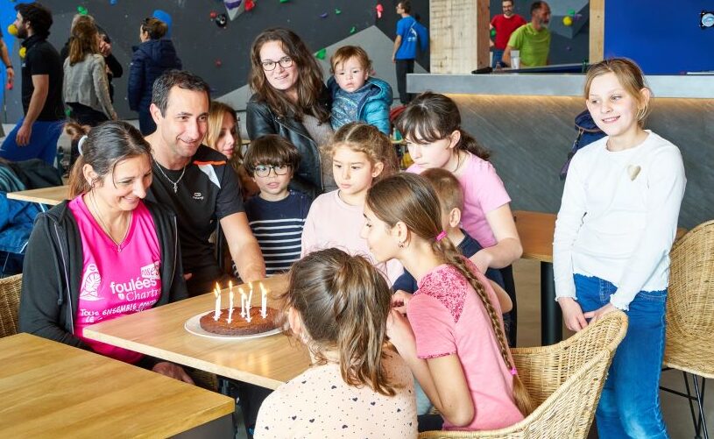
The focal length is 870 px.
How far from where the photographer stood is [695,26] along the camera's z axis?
775cm

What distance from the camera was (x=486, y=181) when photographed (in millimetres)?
3072

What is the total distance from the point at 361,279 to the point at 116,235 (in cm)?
122

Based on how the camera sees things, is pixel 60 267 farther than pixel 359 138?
No

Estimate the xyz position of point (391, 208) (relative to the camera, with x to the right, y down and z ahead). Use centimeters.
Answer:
(8, -3, 214)

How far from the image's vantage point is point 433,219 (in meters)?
2.18

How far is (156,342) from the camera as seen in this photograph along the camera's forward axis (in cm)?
231

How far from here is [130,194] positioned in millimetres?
2674

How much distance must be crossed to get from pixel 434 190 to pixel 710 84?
3.51m

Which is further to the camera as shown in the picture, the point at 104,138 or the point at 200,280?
the point at 200,280

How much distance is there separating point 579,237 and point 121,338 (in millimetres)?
1489

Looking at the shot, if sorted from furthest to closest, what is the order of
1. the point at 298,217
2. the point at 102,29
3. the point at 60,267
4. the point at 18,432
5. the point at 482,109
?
1. the point at 102,29
2. the point at 482,109
3. the point at 298,217
4. the point at 60,267
5. the point at 18,432

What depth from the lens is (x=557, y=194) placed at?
6445mm

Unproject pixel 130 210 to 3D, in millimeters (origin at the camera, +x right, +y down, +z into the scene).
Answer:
(-716, -28, 2766)

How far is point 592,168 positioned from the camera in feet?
9.25

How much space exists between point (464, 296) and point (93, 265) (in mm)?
1187

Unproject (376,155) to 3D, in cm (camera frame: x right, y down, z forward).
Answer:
(7, -22, 305)

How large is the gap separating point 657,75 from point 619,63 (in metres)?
2.88

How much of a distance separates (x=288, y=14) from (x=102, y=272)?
11231mm

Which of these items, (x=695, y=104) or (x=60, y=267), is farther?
(x=695, y=104)

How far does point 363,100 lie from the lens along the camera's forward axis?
392 cm

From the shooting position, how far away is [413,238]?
2154 mm

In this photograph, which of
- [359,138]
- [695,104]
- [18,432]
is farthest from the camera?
[695,104]
